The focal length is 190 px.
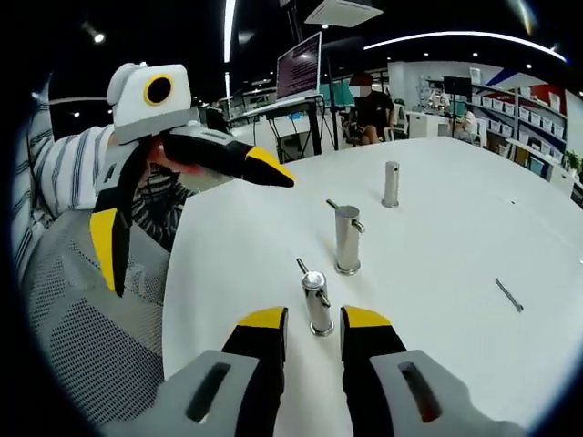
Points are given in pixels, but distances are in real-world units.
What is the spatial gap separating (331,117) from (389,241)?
78.44 inches

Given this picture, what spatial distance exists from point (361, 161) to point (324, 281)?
1.372 ft

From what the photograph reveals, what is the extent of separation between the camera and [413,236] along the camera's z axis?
204 mm

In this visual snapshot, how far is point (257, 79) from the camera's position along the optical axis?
4.111 metres

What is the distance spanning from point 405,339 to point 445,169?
1.403 ft

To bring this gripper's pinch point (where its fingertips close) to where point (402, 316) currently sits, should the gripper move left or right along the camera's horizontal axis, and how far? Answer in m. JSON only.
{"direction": "right", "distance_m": 0.076}

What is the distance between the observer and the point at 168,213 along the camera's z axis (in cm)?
64.1

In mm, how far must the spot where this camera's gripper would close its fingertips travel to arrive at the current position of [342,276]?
62

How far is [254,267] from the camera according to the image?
20.3 cm

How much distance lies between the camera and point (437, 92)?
2752mm

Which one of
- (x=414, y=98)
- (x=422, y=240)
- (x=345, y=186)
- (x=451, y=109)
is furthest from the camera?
(x=414, y=98)

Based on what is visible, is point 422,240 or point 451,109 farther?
point 451,109

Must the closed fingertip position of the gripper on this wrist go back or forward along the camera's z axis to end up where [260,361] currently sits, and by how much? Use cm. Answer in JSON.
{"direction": "back", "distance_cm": 6.6}

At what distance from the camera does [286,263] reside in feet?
0.663

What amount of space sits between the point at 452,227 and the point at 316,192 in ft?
0.746

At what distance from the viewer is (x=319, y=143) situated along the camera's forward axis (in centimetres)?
79.2

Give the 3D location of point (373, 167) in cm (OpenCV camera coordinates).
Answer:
(15.8, -12.6, 40.8)

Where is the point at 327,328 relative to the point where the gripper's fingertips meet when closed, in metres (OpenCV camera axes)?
(0.014, 0.017, 0.001)

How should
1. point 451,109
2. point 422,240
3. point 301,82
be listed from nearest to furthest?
point 422,240, point 301,82, point 451,109

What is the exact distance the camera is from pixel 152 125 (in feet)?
0.367

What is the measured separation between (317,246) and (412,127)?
354.4 cm

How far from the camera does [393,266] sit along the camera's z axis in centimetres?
17.5

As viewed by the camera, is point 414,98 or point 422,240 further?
point 414,98

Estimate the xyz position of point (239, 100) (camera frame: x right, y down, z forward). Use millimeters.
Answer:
(-1737, -3283, 4241)

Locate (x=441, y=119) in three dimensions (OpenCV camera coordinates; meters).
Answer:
(2.532, -1.887, 2.492)

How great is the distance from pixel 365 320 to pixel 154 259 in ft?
0.923

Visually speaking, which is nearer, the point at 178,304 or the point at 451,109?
the point at 178,304
